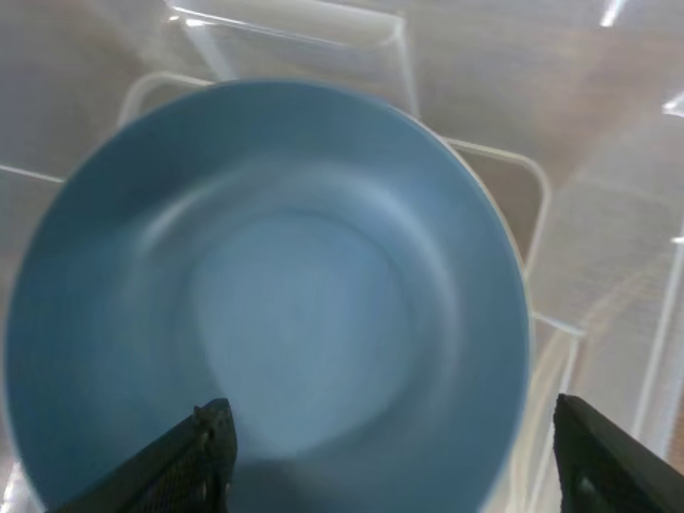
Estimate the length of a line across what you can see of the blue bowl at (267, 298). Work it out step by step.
Real size ≈ 20.6 cm
Edges: (12, 296), (523, 296)
Size in pixels = 523 - 12 = 511 px
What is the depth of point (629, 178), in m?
0.238
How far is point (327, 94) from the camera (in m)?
0.185
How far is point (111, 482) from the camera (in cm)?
6.4
